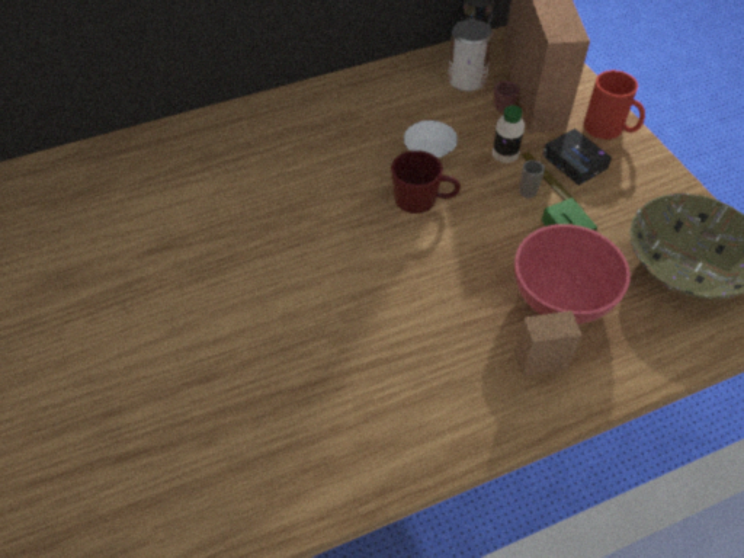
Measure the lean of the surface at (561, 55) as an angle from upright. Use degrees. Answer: 0
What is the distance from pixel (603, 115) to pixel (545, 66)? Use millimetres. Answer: 149
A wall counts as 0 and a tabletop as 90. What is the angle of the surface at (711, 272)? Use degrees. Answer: 90
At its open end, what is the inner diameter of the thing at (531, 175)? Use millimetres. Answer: 29
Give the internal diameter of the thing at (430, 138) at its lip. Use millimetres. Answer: 90
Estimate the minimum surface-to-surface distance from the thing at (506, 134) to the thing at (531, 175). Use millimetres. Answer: 56
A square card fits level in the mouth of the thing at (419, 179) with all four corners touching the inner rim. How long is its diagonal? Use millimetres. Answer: 74
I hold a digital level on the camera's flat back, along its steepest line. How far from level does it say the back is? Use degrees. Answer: 37
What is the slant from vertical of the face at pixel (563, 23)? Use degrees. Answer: 90
